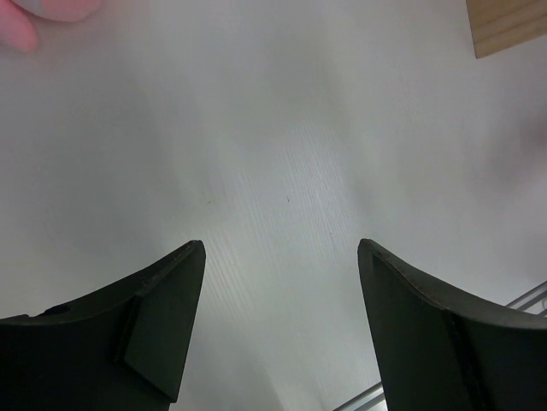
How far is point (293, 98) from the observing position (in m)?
0.362

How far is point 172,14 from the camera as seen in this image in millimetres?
315

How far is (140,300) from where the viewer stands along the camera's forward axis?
0.276ft

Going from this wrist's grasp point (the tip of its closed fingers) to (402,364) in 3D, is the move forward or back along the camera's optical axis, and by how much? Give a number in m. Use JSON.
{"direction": "back", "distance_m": 0.054}

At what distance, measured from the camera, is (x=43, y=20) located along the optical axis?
0.928ft

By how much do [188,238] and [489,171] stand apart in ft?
1.356

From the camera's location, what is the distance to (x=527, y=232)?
0.499 meters

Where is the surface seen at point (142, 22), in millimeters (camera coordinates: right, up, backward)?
(-126, 171, -308)

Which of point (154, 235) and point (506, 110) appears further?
point (506, 110)

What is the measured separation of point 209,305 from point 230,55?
10.21 inches

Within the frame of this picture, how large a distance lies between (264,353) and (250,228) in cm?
14.6

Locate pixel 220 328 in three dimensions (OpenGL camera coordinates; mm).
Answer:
(-62, -132, -361)

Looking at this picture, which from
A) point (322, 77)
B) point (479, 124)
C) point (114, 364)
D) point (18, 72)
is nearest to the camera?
point (114, 364)

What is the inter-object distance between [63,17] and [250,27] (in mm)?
166

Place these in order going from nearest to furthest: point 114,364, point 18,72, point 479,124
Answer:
point 114,364 < point 18,72 < point 479,124

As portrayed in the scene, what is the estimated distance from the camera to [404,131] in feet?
1.348

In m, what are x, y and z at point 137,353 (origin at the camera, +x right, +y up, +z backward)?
(-0.035, -0.036, -0.082)

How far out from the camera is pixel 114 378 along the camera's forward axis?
0.236 ft

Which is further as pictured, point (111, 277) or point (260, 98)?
point (260, 98)

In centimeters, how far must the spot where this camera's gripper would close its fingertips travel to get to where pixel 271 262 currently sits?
22.7

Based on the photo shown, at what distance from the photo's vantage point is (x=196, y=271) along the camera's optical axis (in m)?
0.137

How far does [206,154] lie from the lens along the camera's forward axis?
338mm

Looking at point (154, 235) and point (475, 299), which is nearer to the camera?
point (475, 299)

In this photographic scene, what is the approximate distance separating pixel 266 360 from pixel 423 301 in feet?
1.121

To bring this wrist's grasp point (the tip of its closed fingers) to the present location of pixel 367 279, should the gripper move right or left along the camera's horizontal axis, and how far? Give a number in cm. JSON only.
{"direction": "right", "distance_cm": 3.5}

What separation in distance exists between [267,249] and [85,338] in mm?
310

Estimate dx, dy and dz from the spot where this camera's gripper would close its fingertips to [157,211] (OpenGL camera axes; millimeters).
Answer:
(-119, 14, -179)
